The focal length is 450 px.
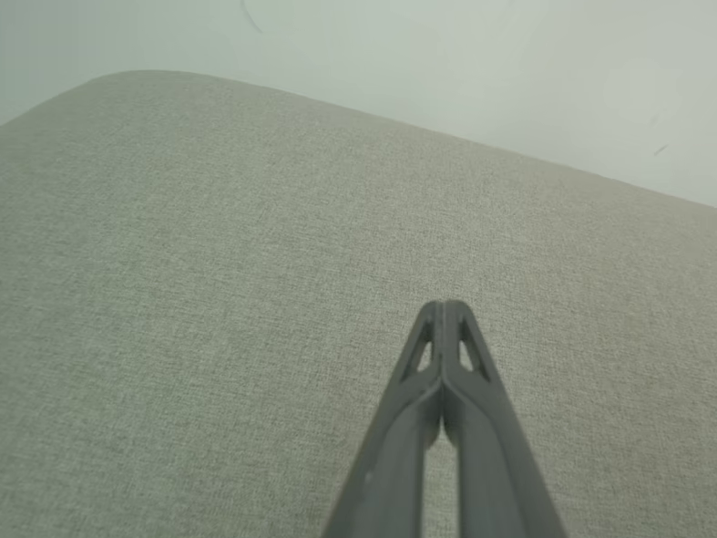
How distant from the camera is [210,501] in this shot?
0.17m

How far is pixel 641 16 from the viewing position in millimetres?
461

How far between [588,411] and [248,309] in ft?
0.58

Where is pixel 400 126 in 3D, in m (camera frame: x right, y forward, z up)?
(0.040, 0.432, 0.139)

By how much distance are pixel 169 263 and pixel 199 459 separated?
4.24 inches

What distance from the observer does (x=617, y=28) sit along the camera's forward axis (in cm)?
47.4

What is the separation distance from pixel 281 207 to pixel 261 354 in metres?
0.11

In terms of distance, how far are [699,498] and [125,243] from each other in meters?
0.32

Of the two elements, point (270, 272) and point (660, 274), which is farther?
point (660, 274)

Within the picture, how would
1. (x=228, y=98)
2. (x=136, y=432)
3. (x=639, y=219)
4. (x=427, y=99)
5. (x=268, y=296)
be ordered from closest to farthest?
(x=136, y=432), (x=268, y=296), (x=639, y=219), (x=228, y=98), (x=427, y=99)

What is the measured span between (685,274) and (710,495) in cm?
17.2

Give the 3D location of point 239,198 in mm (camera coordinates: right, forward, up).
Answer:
(-74, 293, 44)

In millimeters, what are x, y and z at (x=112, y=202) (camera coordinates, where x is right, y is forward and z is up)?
(-142, 281, 38)

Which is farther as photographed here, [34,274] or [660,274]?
[660,274]

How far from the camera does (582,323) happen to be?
24.3 centimetres

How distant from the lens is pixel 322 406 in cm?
19.8

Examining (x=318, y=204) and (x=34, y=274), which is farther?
(x=318, y=204)

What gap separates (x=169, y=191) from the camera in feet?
0.96

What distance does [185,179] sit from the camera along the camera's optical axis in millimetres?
304

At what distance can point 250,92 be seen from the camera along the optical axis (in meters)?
0.44

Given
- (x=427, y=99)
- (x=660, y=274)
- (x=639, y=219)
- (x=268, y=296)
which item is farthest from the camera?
(x=427, y=99)

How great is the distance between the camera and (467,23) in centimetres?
50.8

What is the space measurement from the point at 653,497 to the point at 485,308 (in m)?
0.12
